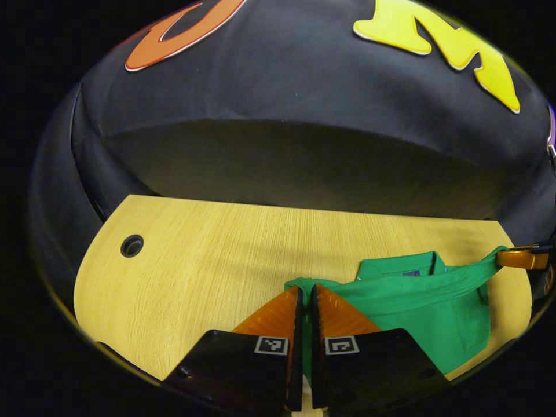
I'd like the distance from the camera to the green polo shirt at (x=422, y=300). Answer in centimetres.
Close to 15.6cm.
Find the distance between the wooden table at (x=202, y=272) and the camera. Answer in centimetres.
Roughly 24.3cm.
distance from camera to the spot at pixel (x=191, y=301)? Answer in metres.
Around 0.207m.
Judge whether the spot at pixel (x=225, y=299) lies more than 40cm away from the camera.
No.
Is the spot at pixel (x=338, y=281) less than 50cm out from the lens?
Yes.
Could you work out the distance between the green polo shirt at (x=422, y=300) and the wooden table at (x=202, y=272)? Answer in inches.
My estimate is 12.2in.
